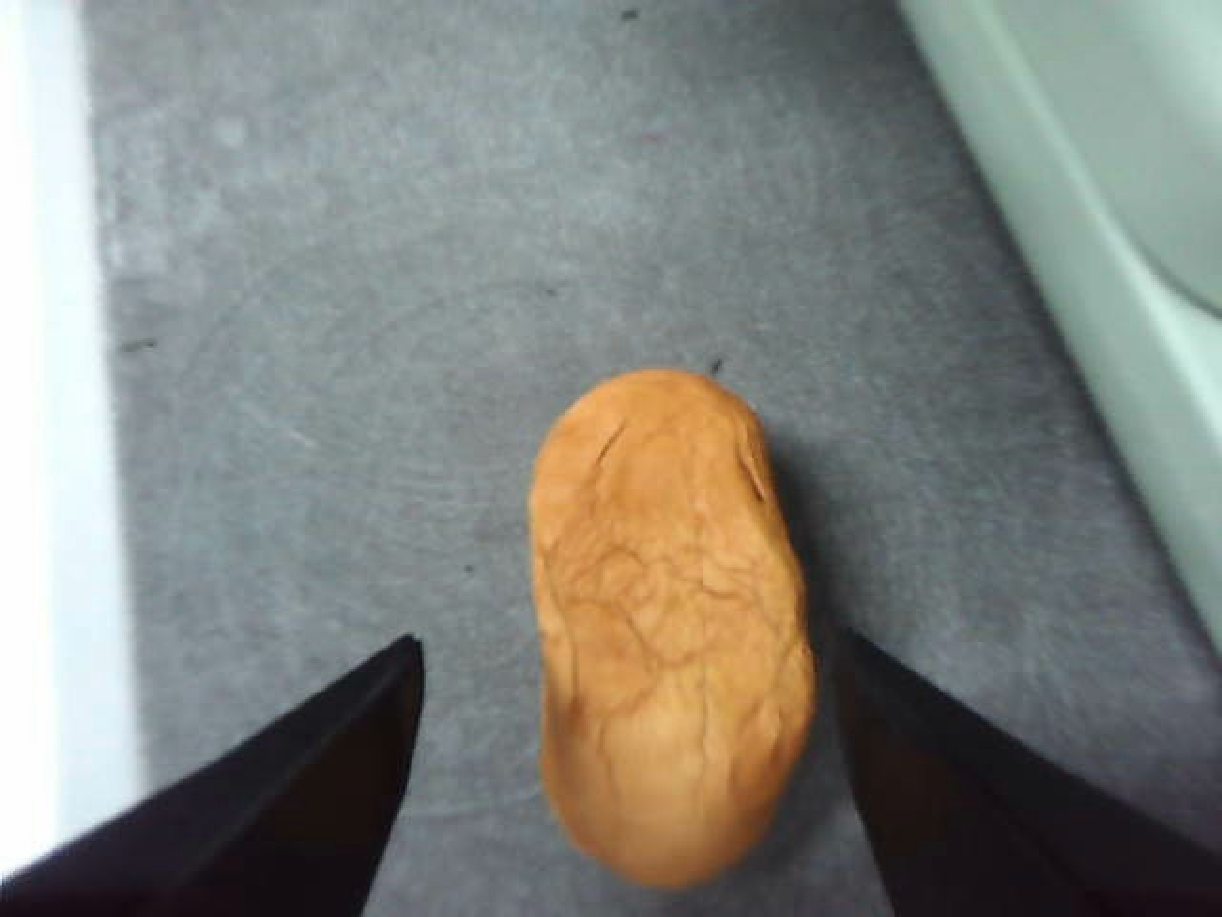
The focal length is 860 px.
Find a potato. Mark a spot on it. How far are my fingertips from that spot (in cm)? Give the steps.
Where the fingertips would meet: pixel (633, 662), depth ≈ 12.3 cm
Potato: pixel (663, 564), depth ≈ 14.5 cm
Ahead = object depth - fingertip depth = 14.5 - 12.3 = 2.2 cm
Right of the fingertips ≈ 0.5 cm
Down from the fingertips ≈ -1.1 cm
Total distance = sqrt(ahead^2 + right^2 + down^2) = sqrt(2.2^2 + 0.5^2 + (-1.1)^2) = 2.5 cm
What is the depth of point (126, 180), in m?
0.237
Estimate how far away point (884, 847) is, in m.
0.103
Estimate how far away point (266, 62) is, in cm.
24.8
